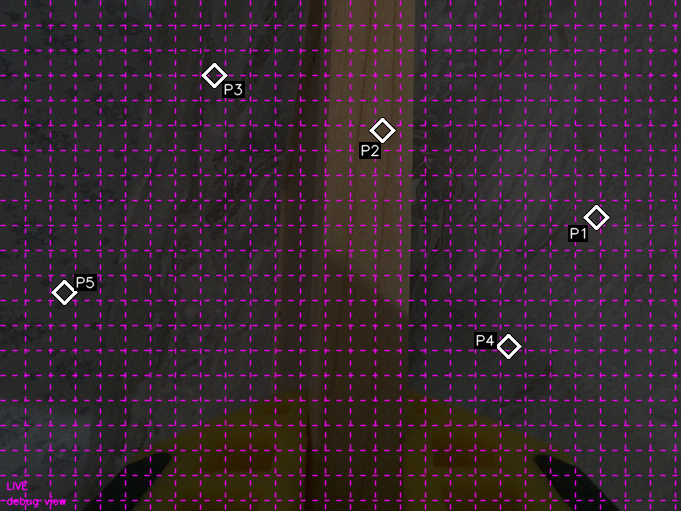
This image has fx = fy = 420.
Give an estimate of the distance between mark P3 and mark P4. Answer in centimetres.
42.9 cm

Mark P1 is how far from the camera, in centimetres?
26.7 cm

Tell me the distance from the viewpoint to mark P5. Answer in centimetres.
52.3 cm

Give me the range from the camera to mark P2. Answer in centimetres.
6.9 cm

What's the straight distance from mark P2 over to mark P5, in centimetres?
58.4 cm

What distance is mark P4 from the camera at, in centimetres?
29.0 cm

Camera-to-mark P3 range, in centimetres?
48.4 cm

